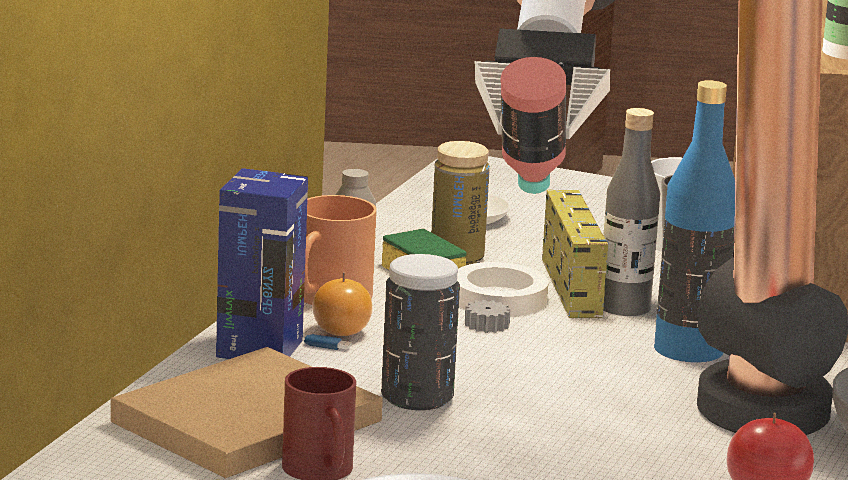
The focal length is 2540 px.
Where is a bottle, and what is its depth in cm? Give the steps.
Location: (695, 231)
Opposite edges: (688, 361), (711, 81)
Apparent size = sqrt((711 - 688)^2 + (361 - 81)^2) = 281 px
Actual size ≈ 30.7 cm
Distance from the camera = focal length * actual size / apparent size = 2540 * 30.7 / 281 = 277.5 cm
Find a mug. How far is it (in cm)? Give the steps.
Location: (318, 423)
Opposite edges: (283, 422), (354, 424)
Apparent size = sqrt((354 - 283)^2 + (424 - 422)^2) = 71 px
Actual size ≈ 6.7 cm
Distance from the camera = focal length * actual size / apparent size = 2540 * 6.7 / 71 = 239.7 cm
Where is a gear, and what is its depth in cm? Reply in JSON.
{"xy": [487, 316], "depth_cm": 279.1}
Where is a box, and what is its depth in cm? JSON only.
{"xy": [224, 412], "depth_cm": 249.5}
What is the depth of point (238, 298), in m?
2.67
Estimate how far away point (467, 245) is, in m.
2.98
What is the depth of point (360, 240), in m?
2.83
